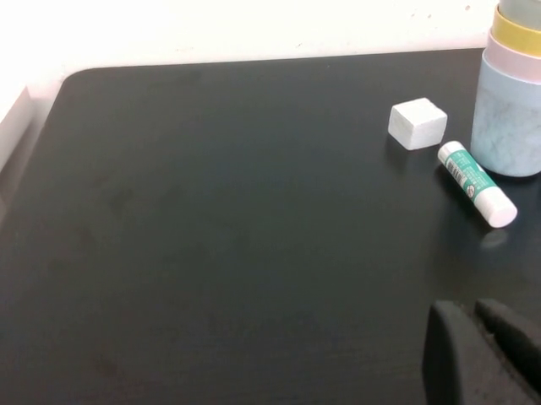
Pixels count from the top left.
If we cropped this photo down to only its right half, would the yellow cup at column 522, row 40 still be in it? yes
Compared with the spot now at the image centre, does the light blue cup at column 505, row 132 slip out of the picture earlier or later when the camera turns left? earlier
Suppose the image is cut down the middle and the two halves trade places. Would the yellow cup at column 522, row 40 then sit in the right-hand half? no
Compared with the spot now at the image centre, does the pink cup at column 519, row 65 slip out of the picture later or earlier when the camera turns left? earlier
